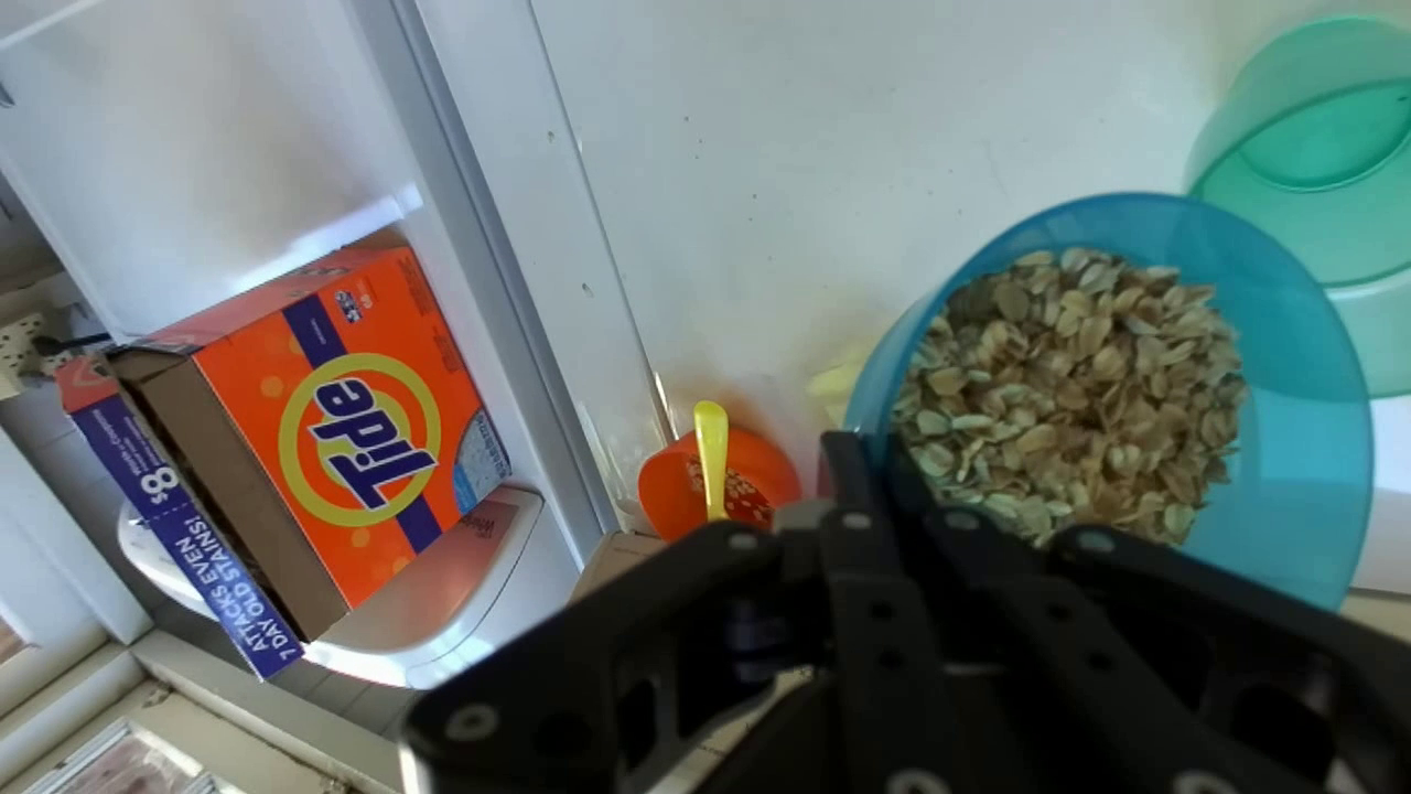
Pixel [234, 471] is 8 inches above the table.
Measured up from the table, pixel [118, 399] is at 9 inches.
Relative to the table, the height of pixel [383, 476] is 4 inches.
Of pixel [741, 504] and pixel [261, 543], pixel [741, 504] is lower.
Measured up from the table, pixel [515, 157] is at 0 inches.
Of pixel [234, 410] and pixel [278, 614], pixel [234, 410] is lower.
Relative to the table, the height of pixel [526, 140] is 0 inches.
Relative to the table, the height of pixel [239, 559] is 9 inches.
